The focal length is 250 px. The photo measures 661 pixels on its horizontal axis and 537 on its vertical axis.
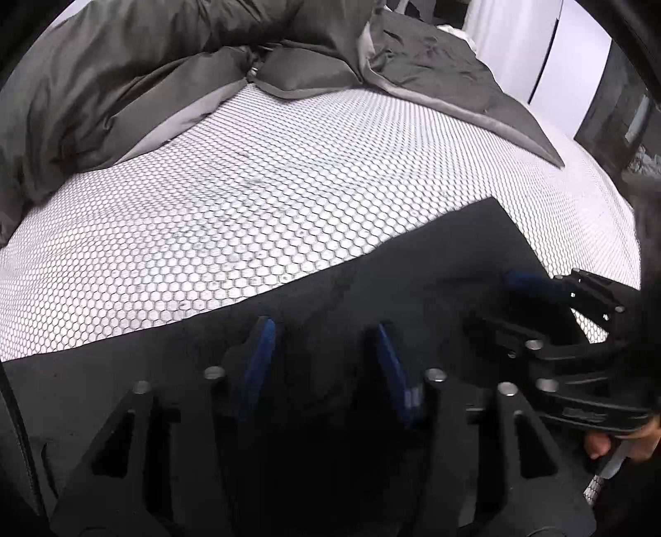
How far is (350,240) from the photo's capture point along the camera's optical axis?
21.2 centimetres

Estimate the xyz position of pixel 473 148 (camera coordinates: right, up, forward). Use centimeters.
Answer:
(23.9, 18.6, 32.3)

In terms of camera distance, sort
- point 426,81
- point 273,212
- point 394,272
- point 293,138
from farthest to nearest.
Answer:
point 426,81, point 293,138, point 273,212, point 394,272

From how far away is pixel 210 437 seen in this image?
4.5 centimetres

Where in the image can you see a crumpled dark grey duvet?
[124,75]

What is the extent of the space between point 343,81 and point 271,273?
0.387 m

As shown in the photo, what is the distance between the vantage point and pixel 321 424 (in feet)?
0.368

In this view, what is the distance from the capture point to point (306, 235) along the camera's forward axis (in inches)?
8.29

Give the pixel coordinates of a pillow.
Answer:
[305,70]

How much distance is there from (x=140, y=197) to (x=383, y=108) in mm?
382

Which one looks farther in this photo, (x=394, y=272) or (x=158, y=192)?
(x=158, y=192)

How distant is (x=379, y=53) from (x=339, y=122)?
0.802ft

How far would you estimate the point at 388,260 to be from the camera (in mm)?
169

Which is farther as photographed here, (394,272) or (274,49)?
(274,49)

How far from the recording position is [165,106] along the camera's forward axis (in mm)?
260

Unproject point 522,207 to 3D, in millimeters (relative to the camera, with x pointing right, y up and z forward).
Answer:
(264, 76, 255)

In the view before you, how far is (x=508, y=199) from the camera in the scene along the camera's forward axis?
0.853ft

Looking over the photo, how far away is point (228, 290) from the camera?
0.176m

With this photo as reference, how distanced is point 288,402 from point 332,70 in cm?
47.1
